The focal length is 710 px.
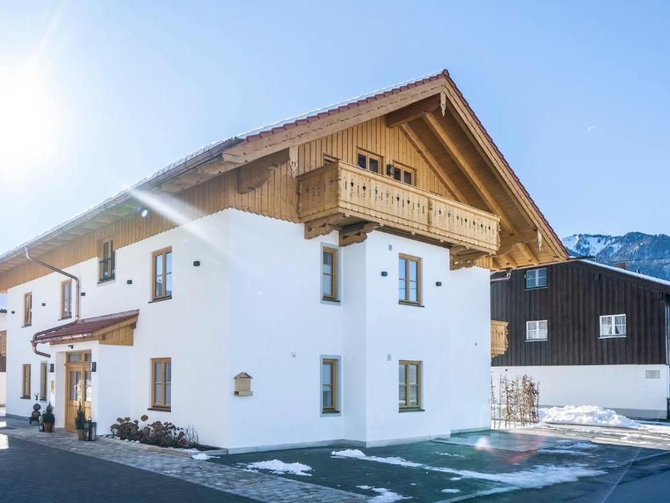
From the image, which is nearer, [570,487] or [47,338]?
[570,487]

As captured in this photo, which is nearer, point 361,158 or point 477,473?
point 477,473

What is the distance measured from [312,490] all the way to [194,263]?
6652mm

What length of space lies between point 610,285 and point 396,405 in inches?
630

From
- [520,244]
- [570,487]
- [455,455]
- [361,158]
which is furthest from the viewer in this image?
[520,244]

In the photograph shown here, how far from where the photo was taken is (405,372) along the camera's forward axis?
18067 mm

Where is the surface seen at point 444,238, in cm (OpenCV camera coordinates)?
(283, -34, 1849)

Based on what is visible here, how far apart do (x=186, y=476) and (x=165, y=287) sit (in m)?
6.40

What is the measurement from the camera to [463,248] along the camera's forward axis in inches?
787

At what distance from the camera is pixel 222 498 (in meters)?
9.89

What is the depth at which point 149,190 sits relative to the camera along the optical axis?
51.4ft

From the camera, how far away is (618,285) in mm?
29419

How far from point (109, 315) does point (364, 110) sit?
8813mm

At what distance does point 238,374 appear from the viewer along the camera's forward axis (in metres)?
14.9

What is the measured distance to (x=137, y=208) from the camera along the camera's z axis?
17788 millimetres

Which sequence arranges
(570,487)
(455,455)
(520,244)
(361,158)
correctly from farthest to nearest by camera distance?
(520,244) > (361,158) > (455,455) > (570,487)

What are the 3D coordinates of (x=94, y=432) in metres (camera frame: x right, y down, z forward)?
(-5.77, 4.34, 16.99)

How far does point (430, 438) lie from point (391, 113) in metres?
8.62

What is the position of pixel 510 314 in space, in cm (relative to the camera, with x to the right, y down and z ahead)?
(822, 295, 3353)

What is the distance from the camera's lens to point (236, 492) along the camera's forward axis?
33.8ft

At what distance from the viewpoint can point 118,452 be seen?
1479 centimetres

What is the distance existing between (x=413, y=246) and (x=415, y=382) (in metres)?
3.51

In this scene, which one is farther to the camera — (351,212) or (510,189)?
(510,189)
